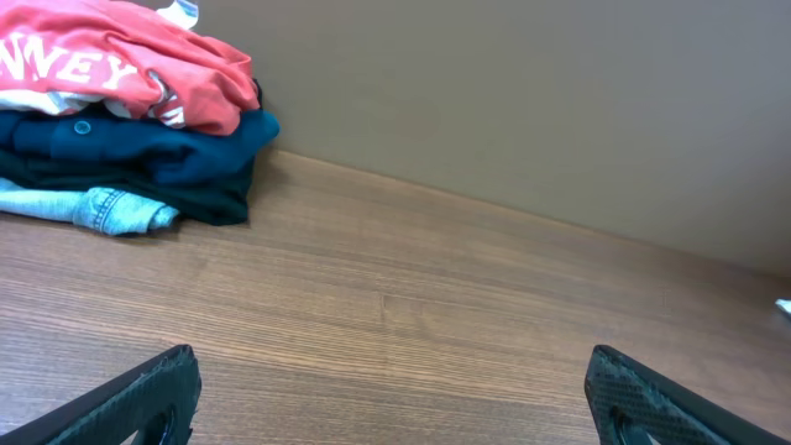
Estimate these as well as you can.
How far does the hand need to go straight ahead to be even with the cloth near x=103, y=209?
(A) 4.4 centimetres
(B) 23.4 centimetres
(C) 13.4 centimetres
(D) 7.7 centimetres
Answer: (B) 23.4 centimetres
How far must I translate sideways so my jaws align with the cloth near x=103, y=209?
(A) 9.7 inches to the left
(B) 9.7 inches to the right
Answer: (A) 9.7 inches to the left
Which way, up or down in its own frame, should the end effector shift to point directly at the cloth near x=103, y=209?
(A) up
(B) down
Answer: (B) down
